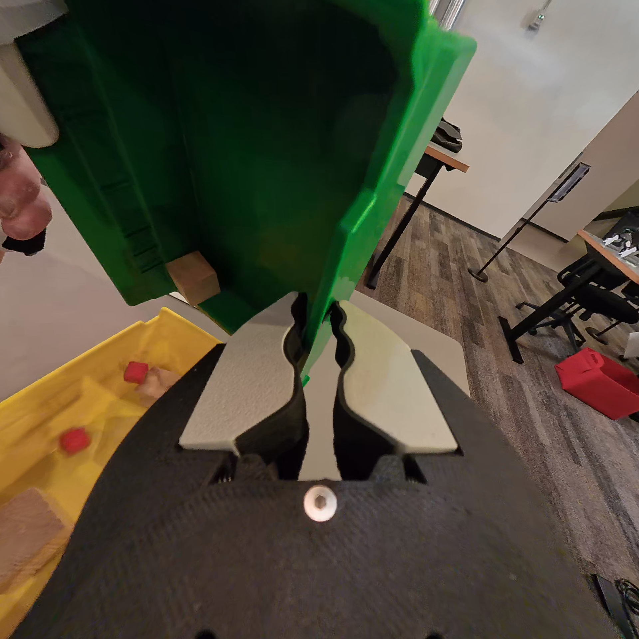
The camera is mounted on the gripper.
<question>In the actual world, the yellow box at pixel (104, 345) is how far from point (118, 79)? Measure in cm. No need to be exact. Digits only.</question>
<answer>26</answer>
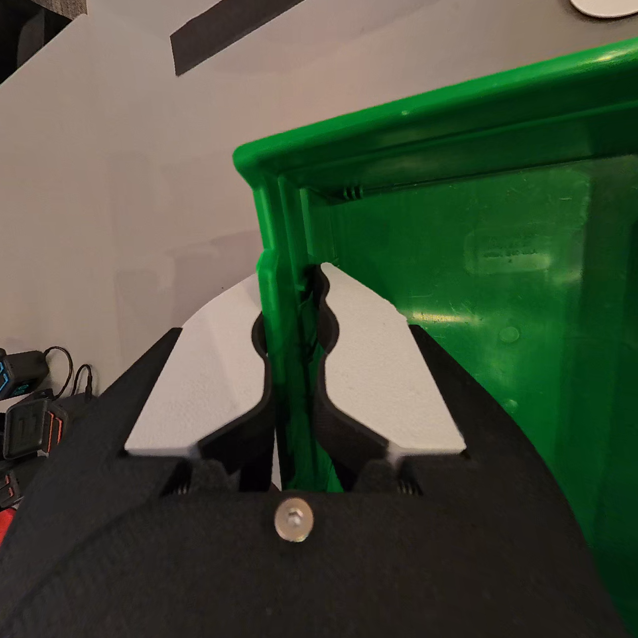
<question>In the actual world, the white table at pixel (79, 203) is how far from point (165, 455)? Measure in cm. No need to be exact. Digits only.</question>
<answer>51</answer>
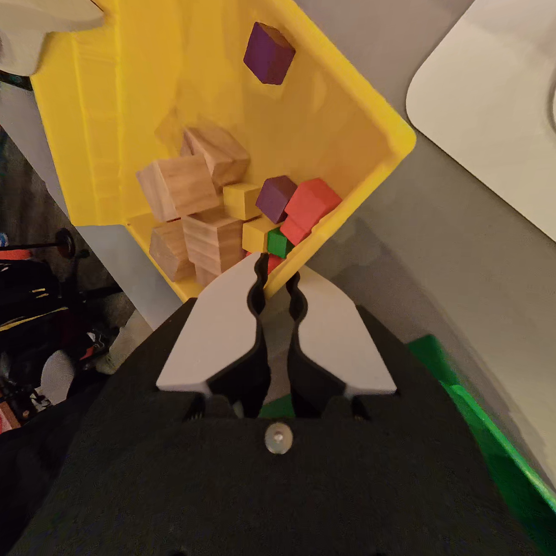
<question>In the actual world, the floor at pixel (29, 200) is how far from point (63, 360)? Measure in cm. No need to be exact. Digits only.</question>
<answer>247</answer>
